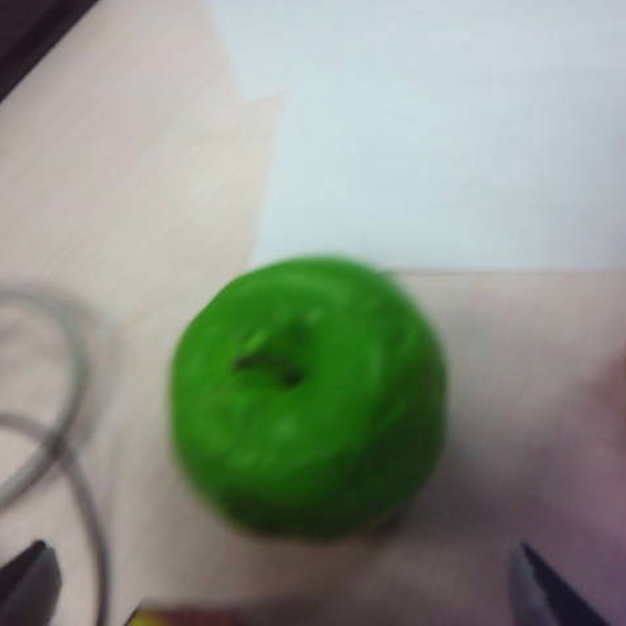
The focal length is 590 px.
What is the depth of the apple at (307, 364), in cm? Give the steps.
Physical size: about 7.4 cm
Edges: (307, 257), (307, 537)
Size in pixels = 537 - 257 = 280 px
Distance from the camera = focal length * physical size / size in pixels = 590 * 7.4 / 280 = 15.6 cm
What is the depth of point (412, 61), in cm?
28.4
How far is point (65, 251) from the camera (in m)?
0.27
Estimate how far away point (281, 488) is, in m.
0.14
